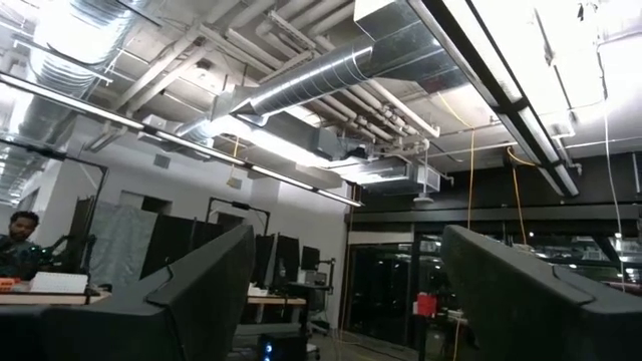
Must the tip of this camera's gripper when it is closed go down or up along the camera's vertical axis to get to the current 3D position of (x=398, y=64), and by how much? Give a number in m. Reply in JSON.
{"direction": "up", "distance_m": 0.818}

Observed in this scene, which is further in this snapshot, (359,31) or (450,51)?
(359,31)

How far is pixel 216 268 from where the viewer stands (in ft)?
0.247

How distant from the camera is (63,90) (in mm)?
3616

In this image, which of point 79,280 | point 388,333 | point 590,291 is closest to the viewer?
point 590,291

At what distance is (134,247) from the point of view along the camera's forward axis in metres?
5.307

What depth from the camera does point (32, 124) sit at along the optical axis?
4.859m

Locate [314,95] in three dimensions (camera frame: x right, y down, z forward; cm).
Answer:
(-7.5, -75.9, 280.8)

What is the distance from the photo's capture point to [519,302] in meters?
0.071

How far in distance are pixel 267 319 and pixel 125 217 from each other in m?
3.376

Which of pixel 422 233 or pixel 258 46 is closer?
pixel 258 46

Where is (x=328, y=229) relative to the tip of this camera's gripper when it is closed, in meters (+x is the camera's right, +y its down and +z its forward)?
(0.086, 0.796, 5.704)

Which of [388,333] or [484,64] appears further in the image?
[388,333]

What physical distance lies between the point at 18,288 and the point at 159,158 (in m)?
3.491

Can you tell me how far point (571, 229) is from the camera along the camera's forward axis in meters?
3.926

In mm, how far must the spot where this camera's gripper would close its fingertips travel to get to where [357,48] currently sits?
2369

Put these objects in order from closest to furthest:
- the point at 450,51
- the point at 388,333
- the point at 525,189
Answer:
the point at 450,51 < the point at 525,189 < the point at 388,333

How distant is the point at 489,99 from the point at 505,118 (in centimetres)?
27.5

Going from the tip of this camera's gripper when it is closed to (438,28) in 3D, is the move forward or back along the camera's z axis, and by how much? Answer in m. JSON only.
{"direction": "forward", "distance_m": 1.399}

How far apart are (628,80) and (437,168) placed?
2618mm

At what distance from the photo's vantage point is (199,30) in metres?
2.744

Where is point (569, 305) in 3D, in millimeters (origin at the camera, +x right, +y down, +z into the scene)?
(45, 22, 59)

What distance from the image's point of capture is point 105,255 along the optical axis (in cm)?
517.9

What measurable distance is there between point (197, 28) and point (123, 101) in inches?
74.40

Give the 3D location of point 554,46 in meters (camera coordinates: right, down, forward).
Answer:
(1.772, -1.050, 2.458)

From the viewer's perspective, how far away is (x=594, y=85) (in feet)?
9.241

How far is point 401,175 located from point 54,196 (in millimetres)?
4986
